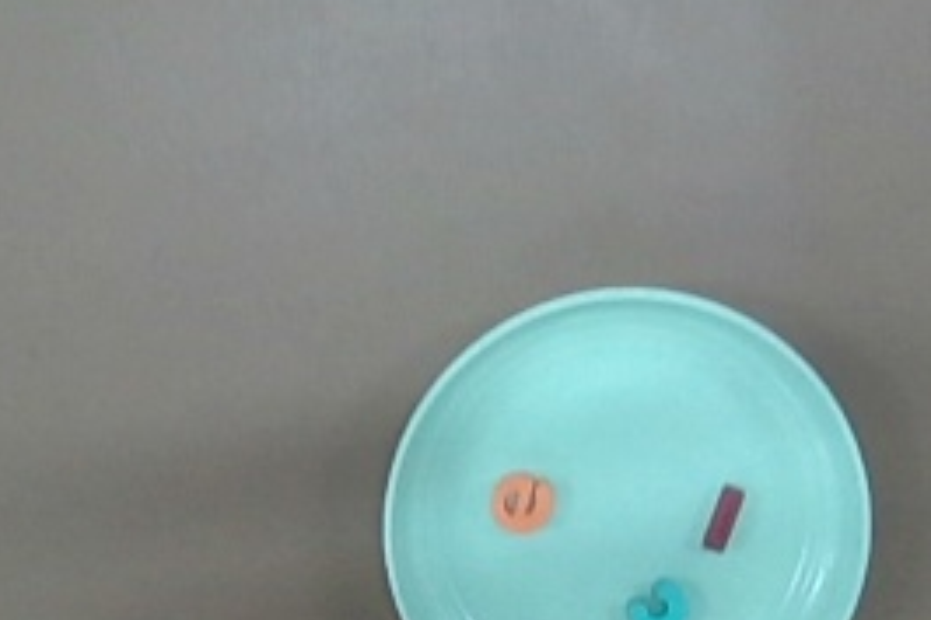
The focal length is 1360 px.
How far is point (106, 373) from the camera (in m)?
0.572
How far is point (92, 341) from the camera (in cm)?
57.1
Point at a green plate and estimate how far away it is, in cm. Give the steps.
Position in the image: (642, 404)
Endpoints: (386, 527), (869, 527)
Size in the image = 869 - 386 = 483 px
Physical size ≈ 19.6 cm
Depth = focal length * physical size / size in the image = 1360 * 19.6 / 483 = 55.2 cm
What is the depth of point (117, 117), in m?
0.560
